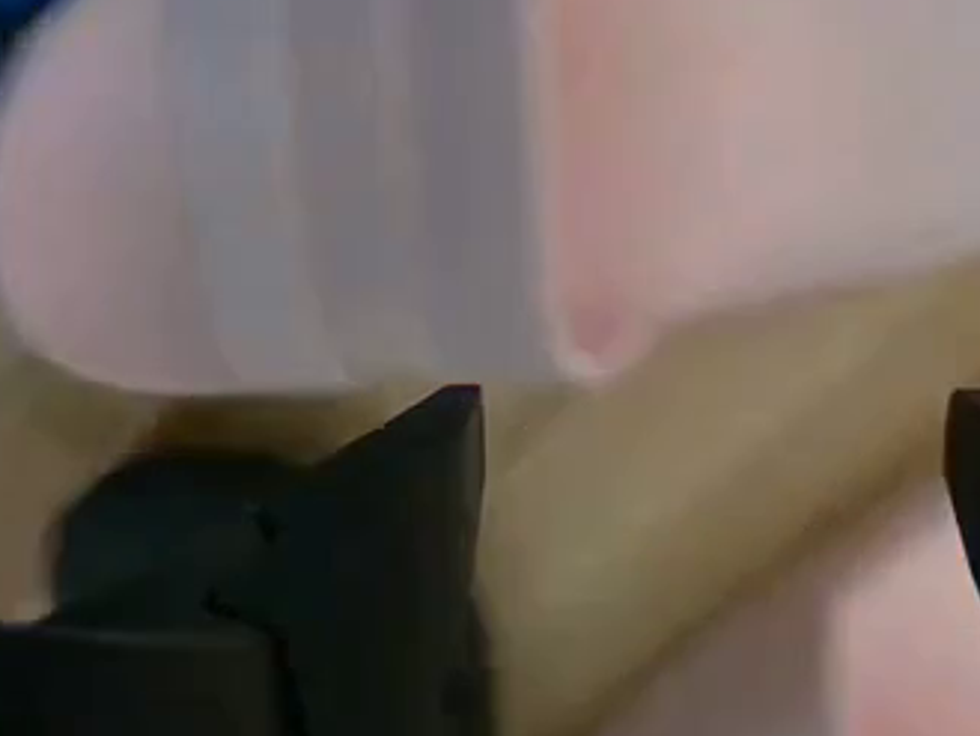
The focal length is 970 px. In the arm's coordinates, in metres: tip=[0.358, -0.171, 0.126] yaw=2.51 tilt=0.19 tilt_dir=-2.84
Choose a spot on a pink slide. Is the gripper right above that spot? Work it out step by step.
Pink slide: at (597, 117)
Going straight down, the gripper lands at: (620, 247)
Error right in the image ~ -0.005 m
Error up in the image ~ 0.029 m
Image right, in the arm's axes = (cos(yaw), sin(yaw)) = (cos(2.51), sin(2.51)) = (-0.807, 0.590)
Image up, in the arm's axes = (-sin(yaw), cos(yaw)) = (-0.590, -0.807)
Move = error right * image right + error up * image up = -0.005 * (-0.807, 0.590) + 0.029 * (-0.590, -0.807) = (-0.013, -0.026) m
Goal = tip + move = (0.358, -0.171) + (-0.013, -0.026) = (0.345, -0.197) m
Length of the move = sqrt((-0.013)**2 + (-0.026)**2) = 0.029 m
Lined up (within 0.02 m)? 0.029 >= 0.02, so no
